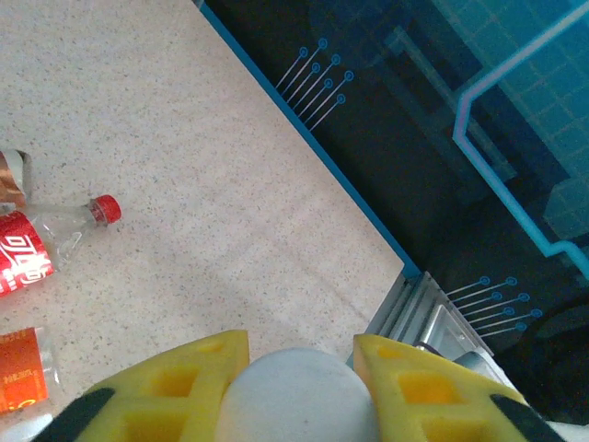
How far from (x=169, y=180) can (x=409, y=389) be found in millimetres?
455

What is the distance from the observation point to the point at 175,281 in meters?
0.417

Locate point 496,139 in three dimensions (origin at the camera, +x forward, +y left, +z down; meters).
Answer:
(0.544, -0.310, -0.124)

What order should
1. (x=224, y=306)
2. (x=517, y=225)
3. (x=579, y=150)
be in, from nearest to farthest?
(x=224, y=306) < (x=579, y=150) < (x=517, y=225)

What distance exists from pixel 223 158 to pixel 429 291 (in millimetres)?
459

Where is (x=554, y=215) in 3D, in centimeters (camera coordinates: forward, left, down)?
(54.6, -40.1, -0.8)

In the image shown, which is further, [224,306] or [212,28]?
[212,28]

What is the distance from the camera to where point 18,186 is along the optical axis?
1.029 ft

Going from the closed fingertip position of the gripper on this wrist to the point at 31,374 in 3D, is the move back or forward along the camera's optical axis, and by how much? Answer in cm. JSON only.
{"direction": "forward", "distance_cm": 16.7}

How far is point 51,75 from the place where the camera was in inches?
17.51

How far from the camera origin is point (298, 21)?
63.4 cm

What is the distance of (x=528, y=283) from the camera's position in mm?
614

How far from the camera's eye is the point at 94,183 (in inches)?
16.33

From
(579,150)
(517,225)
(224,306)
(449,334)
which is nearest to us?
(224,306)

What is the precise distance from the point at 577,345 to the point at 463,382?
690 millimetres

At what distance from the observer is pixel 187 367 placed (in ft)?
0.232

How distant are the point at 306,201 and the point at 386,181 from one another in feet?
0.572

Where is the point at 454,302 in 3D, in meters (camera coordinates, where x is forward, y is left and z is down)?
(0.711, -0.319, 0.163)

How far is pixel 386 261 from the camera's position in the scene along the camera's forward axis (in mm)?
661

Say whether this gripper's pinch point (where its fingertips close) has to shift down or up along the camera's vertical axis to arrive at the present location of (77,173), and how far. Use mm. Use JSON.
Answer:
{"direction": "up", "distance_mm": 88}

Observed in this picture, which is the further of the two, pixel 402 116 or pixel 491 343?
pixel 491 343

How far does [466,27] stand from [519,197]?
0.886 feet

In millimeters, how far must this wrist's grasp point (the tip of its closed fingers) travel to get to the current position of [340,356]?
444

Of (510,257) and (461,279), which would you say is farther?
(461,279)

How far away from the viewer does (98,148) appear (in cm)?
43.8

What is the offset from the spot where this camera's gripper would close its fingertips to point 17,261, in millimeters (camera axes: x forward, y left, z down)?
(199, 230, -1)

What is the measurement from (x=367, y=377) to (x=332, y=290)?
1.611ft
